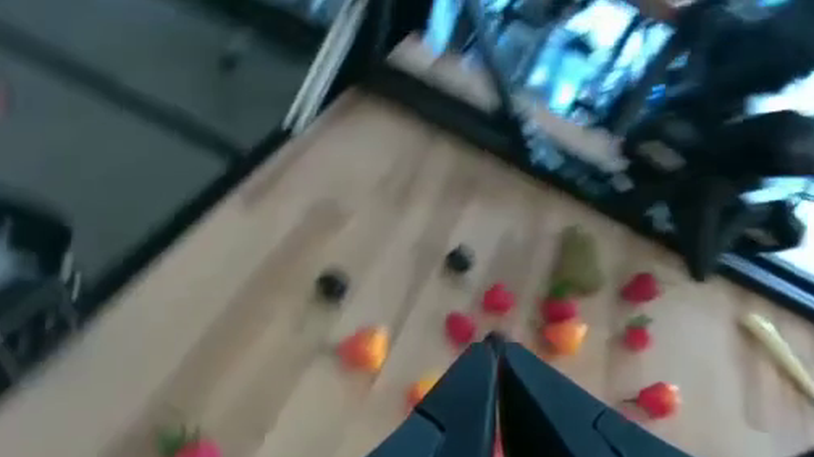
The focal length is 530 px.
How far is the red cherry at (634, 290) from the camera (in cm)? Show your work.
True size ≈ 3.8 cm
Endpoints: (622, 297), (657, 280)
Apparent size = √((657 - 622)² + (297 - 280)²) = 39 px
Depth = focal length × true size / apparent size = 530 × 3.8 / 39 = 51.6 cm
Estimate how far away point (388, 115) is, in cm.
60.5
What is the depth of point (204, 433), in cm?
32.7
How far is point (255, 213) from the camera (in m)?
0.449
